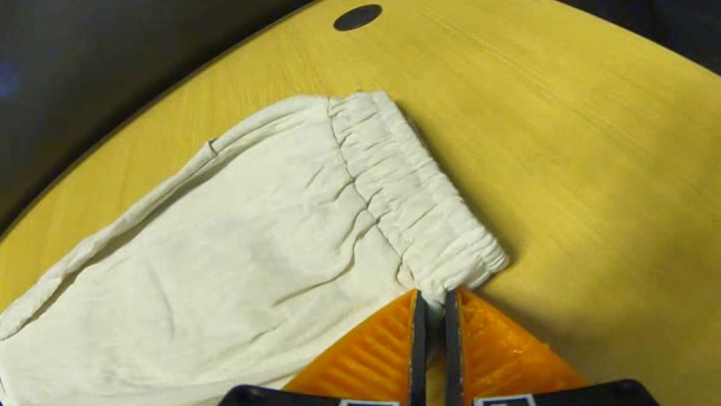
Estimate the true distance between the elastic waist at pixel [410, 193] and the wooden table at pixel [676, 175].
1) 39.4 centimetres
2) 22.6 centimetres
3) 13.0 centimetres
3) 13.0 centimetres
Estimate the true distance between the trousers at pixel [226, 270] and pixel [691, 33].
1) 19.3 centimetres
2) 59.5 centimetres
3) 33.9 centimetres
2) 59.5 centimetres
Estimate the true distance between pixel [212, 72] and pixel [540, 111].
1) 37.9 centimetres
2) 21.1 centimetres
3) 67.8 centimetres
1) 37.9 centimetres
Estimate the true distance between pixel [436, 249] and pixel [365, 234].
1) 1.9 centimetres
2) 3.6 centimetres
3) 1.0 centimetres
2) 3.6 centimetres
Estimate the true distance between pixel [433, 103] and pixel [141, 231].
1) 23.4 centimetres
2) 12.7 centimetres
1) 23.4 centimetres
